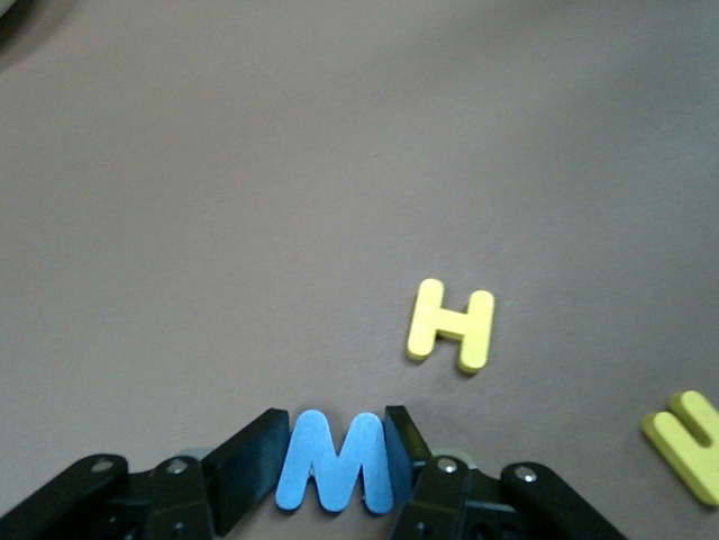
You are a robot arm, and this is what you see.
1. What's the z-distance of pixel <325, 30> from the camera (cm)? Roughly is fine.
25 centimeters
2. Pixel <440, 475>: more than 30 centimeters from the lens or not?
no
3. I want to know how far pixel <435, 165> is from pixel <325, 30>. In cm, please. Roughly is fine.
11 centimeters
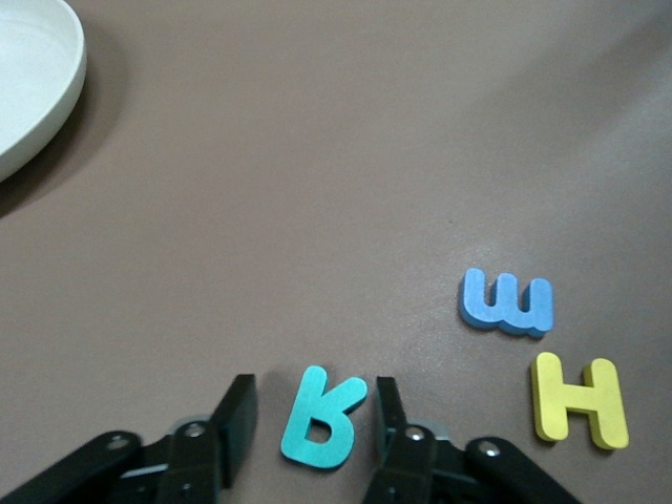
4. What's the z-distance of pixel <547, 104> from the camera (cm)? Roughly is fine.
23 centimeters
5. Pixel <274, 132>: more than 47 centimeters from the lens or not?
no
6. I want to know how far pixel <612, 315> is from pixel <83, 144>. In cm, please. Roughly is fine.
28 centimeters
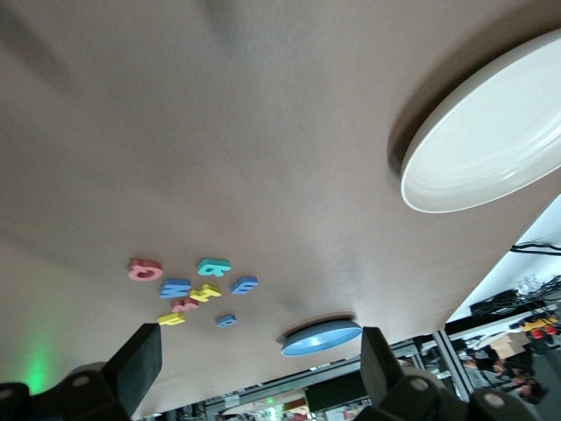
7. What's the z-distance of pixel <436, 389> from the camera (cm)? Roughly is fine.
10 centimeters
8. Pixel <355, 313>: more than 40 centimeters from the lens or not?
yes
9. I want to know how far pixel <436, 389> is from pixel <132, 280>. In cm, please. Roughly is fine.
35 centimeters
